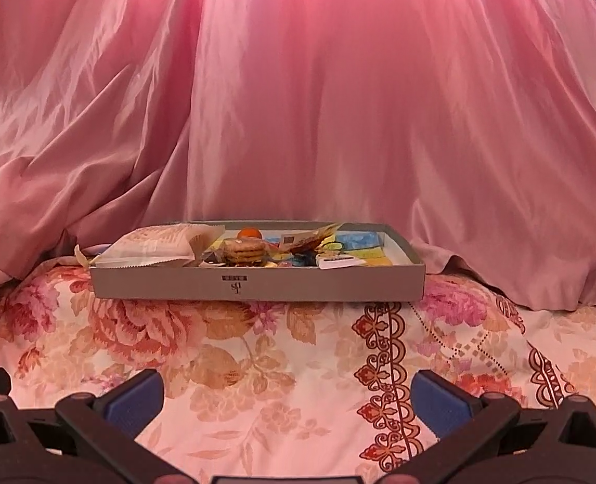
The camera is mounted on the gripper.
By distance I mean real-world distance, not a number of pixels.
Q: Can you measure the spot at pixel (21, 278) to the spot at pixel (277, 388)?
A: ~15.0 in
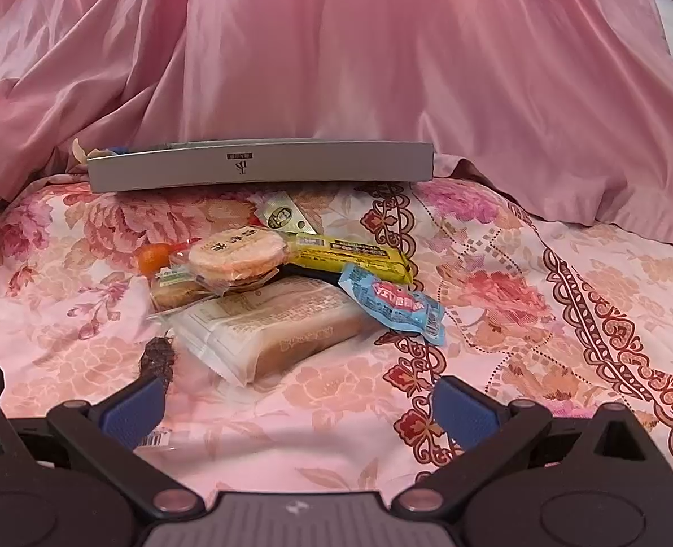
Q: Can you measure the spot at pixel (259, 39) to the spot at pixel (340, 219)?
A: ~13.1 in
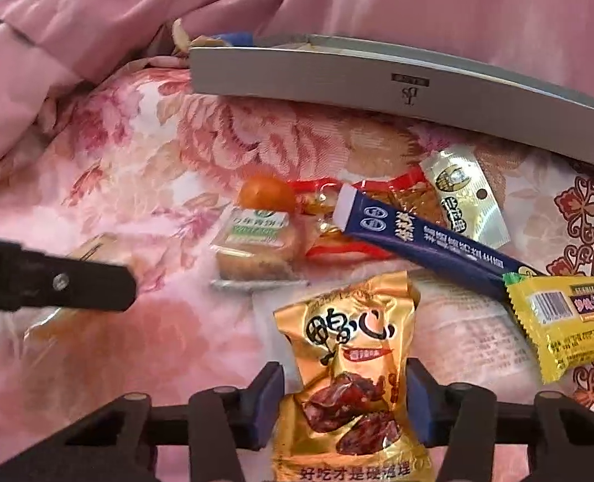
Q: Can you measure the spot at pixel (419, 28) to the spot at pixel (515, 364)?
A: ~16.1 in
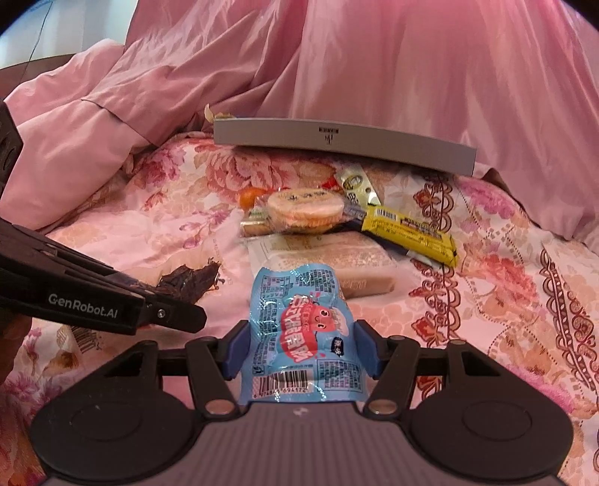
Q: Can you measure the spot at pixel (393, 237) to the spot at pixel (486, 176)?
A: ~8.9 in
